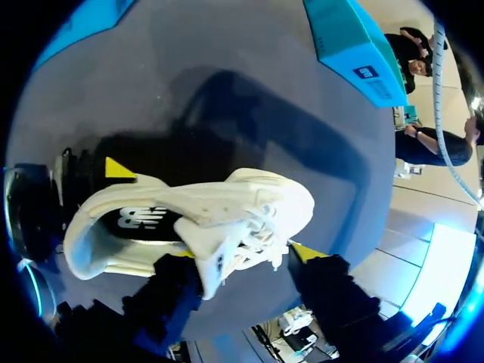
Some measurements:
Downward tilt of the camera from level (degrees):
66
